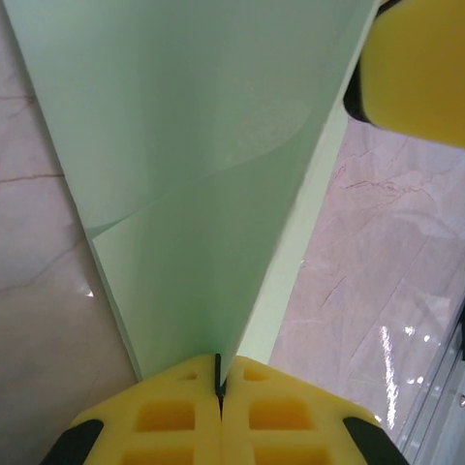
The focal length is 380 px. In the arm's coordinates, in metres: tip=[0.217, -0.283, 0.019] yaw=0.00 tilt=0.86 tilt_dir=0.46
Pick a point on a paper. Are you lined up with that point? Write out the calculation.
Paper: pixel (188, 108)
Going straight down, the gripper lands at: (207, 371)
Gap right in the image ≈ -0.016 m
Gap up in the image ≈ 0.060 m
Image right, in the arm's axes = (cos(yaw), sin(yaw)) = (cos(0.00), sin(0.00)) = (1.000, 0.000)
Image up, in the arm's axes = (-sin(yaw), cos(yaw)) = (0.000, 1.000)
Move = gap right * image right + gap up * image up = -0.016 * (1.000, 0.000) + 0.060 * (0.000, 1.000) = (-0.016, 0.060) m
New position = tip + move = (0.217, -0.283) + (-0.016, 0.060) = (0.201, -0.223) m
Length of the move = sqrt((-0.016)^2 + 0.060^2) = 0.062 m
Lined up (within 0.02 m)? 0.062 >= 0.02, so no
